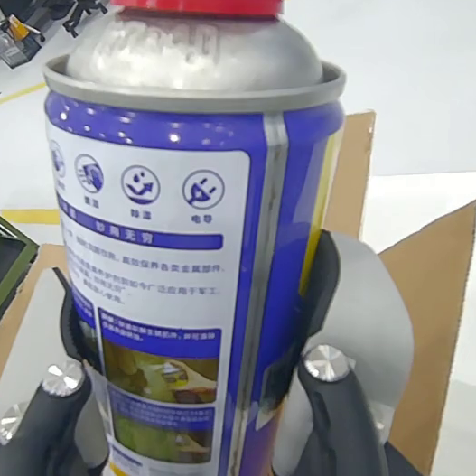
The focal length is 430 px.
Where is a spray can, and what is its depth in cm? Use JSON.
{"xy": [196, 117], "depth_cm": 6.9}
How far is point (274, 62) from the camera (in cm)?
7.3
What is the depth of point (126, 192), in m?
0.07
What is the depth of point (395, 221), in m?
0.50
